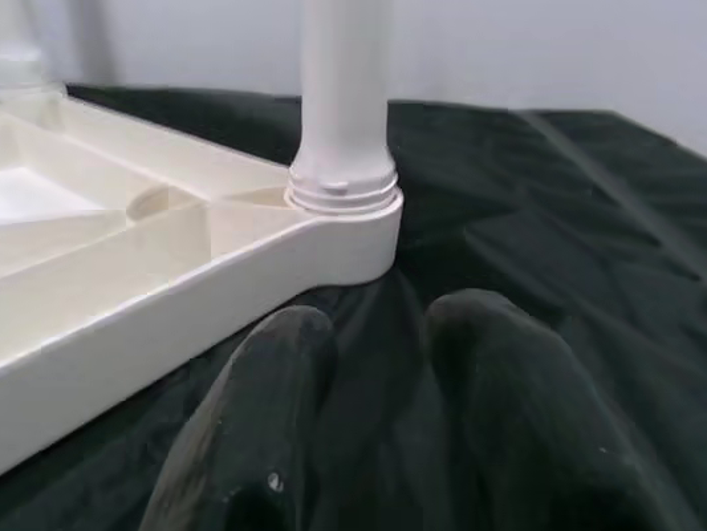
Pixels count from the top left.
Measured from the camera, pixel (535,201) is 34.7cm away.
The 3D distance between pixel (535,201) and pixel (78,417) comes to 28.7cm.
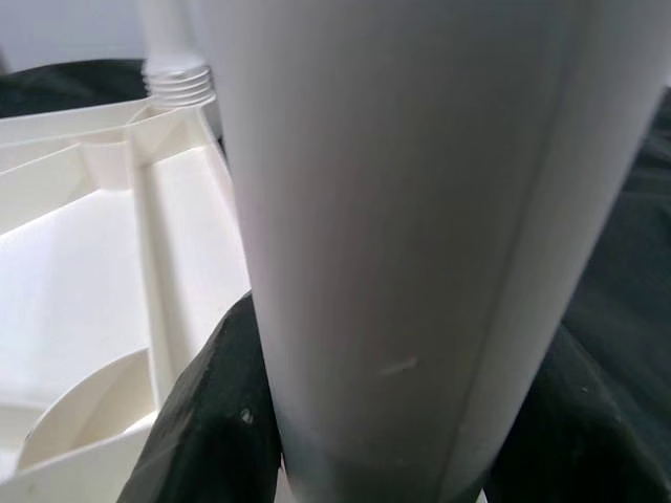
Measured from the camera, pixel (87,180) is 30.3cm away.
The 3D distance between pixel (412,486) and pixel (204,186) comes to 26.0cm.
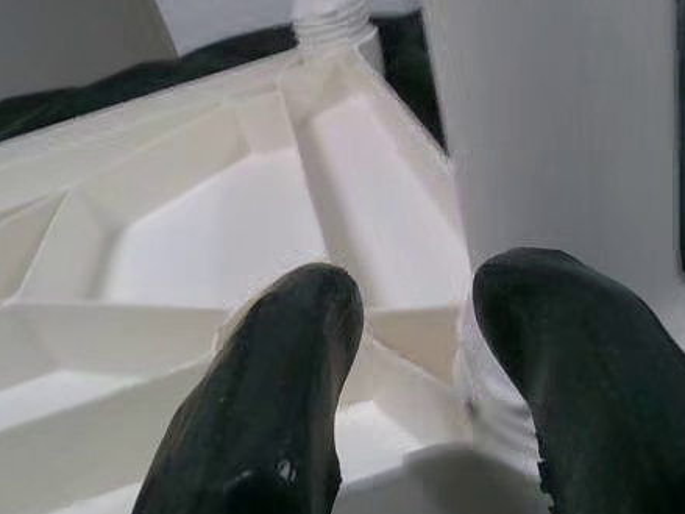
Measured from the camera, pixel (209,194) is 34.8cm away.
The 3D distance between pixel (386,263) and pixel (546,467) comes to 16.1cm.
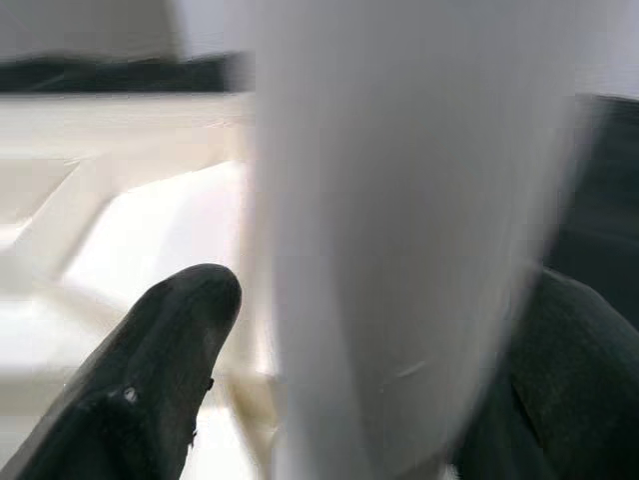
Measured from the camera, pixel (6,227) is 23.2cm away.
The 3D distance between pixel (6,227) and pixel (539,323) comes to 27.4cm.
